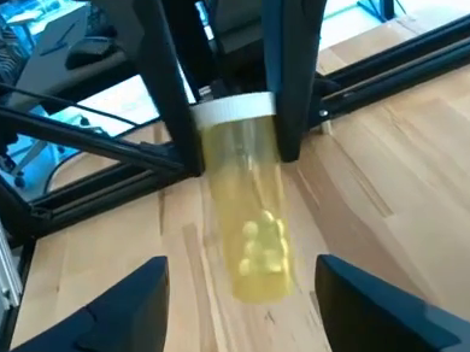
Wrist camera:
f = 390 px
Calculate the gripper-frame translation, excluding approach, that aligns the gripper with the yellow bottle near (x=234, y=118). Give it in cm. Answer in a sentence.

Getting the TCP in line with the yellow bottle takes 0.4 cm to the left and 3.8 cm up.

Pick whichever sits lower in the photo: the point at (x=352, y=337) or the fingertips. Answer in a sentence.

In the photo, the point at (x=352, y=337) appears lower than the fingertips.

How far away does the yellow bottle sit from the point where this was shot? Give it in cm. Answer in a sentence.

The z-distance from the camera to the yellow bottle is 11.8 cm.

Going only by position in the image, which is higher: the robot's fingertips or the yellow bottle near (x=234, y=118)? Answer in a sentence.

The yellow bottle near (x=234, y=118) is higher in the image.

